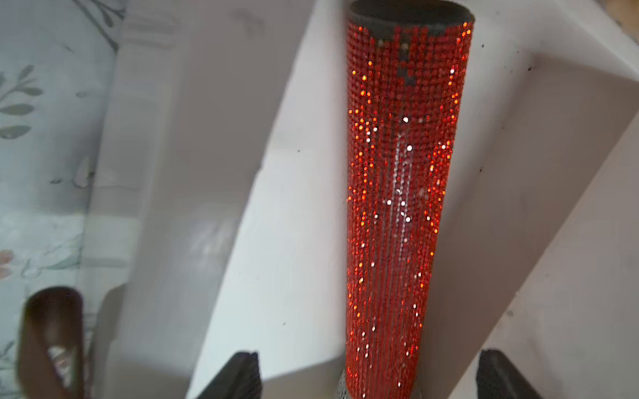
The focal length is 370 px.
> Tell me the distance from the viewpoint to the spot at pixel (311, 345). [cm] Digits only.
21.8
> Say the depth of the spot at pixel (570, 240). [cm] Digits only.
11.8
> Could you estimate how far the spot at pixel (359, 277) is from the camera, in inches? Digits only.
6.4
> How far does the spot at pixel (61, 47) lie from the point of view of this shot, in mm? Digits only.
108
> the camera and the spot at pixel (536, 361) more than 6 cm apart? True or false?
True.
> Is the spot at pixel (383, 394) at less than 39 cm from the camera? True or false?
True.
